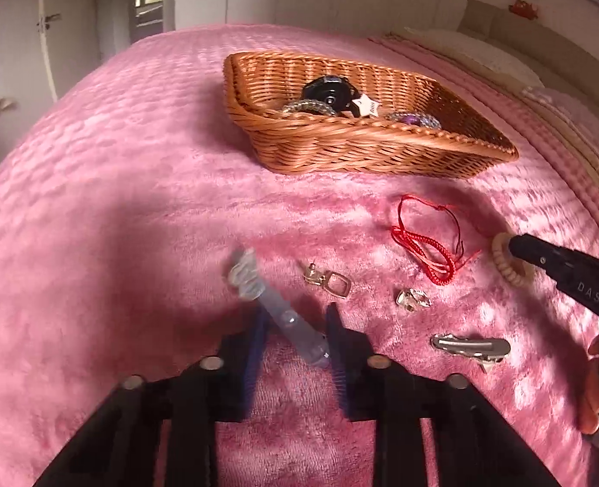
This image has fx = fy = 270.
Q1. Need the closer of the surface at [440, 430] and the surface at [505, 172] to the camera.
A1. the surface at [440, 430]

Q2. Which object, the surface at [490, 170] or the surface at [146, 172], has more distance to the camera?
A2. the surface at [490, 170]

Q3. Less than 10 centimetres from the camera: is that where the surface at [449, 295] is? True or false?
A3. false

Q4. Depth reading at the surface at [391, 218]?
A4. 18.3 centimetres

